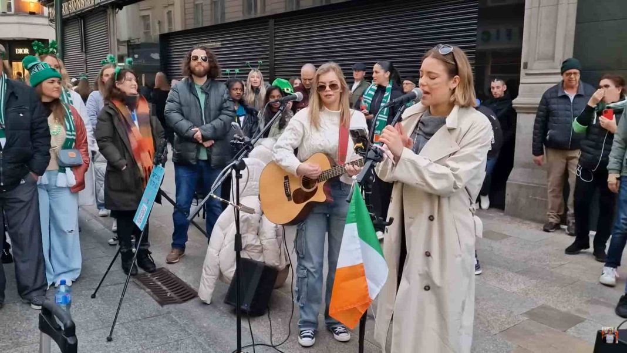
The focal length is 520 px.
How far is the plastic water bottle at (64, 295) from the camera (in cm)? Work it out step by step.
Edge pixels: (65, 279), (65, 310)
Physical size across the view ≈ 14.2 cm
Apparent size = 310 - 279 = 31 px
Depth = focal length · physical size / apparent size = 520 · 14.2 / 31 = 238.2 cm
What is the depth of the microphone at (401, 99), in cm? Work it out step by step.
Edge pixels: (383, 108), (420, 89)
Physical size across the view ≈ 21.6 cm
Apparent size = √((420 - 383)² + (108 - 89)²) = 42 px
Depth = focal length · physical size / apparent size = 520 · 21.6 / 42 = 267.4 cm
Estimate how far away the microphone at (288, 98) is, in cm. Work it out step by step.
Edge pixels: (269, 99), (302, 97)
Physical size across the view ≈ 24.5 cm
Apparent size = √((302 - 269)² + (99 - 97)²) = 33 px
Depth = focal length · physical size / apparent size = 520 · 24.5 / 33 = 386.1 cm
